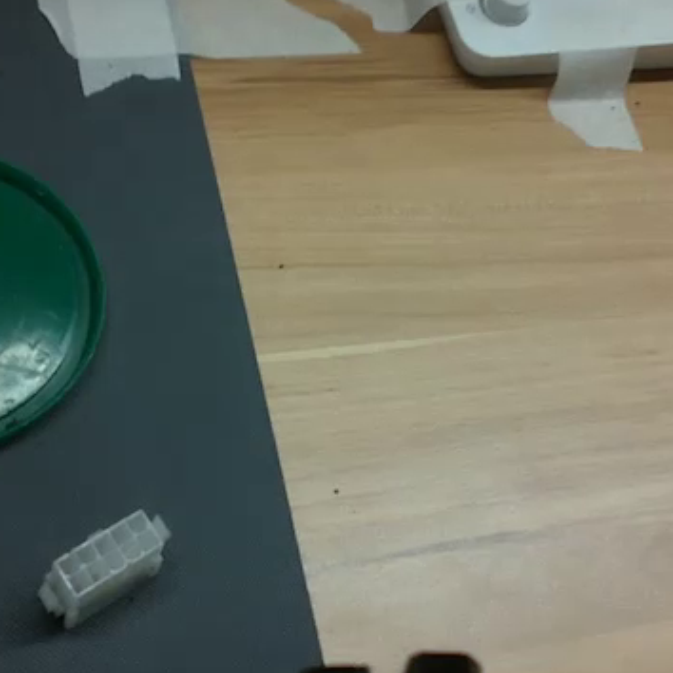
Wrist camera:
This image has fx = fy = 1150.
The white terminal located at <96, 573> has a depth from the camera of 25cm.
